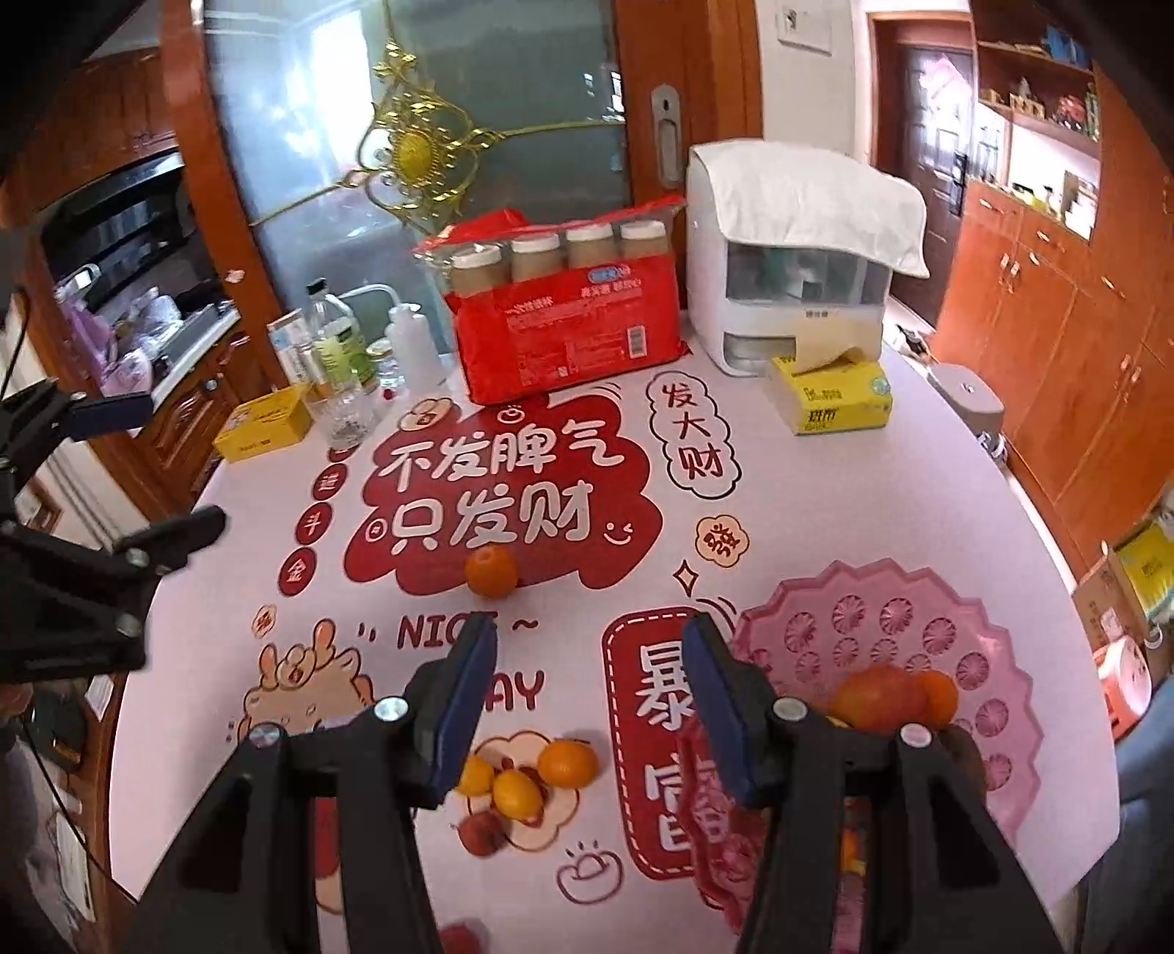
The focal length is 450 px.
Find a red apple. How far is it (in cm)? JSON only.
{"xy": [877, 696], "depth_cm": 22.4}
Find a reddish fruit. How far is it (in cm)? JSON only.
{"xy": [481, 834], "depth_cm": 22.7}
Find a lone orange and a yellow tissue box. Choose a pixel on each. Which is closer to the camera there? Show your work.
Lone orange: at (491, 569), depth ~ 35.8 cm
Yellow tissue box: at (833, 396), depth ~ 43.4 cm
Depths: 35.8 < 43.4
Closer to the camera: lone orange
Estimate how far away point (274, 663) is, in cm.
34.3
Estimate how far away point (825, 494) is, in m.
0.411
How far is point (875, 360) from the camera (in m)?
0.436
